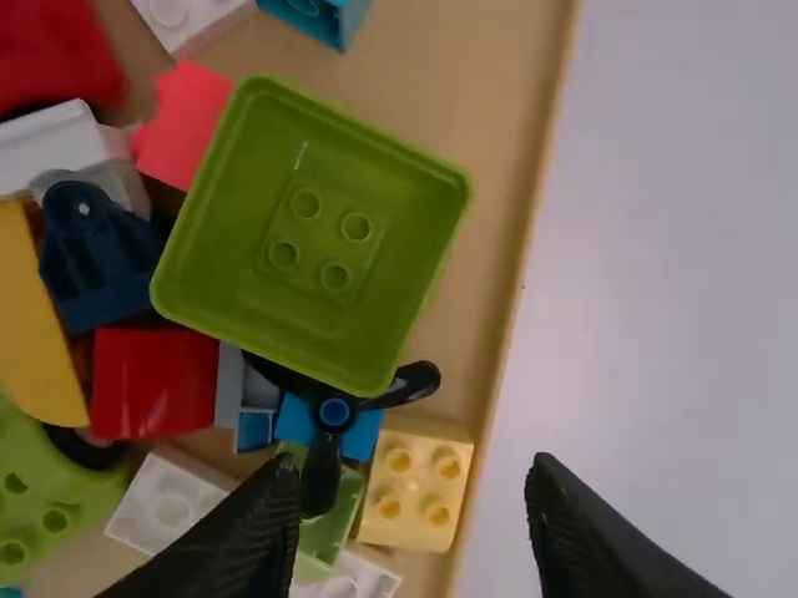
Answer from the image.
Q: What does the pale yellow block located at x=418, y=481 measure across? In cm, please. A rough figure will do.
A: Approximately 3 cm.
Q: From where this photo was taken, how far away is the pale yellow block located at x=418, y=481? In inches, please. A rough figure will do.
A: Its depth is about 6 in.
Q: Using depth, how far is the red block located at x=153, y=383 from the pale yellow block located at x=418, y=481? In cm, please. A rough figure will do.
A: Approximately 9 cm.
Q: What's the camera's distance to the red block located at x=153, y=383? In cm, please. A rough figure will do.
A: About 14 cm.
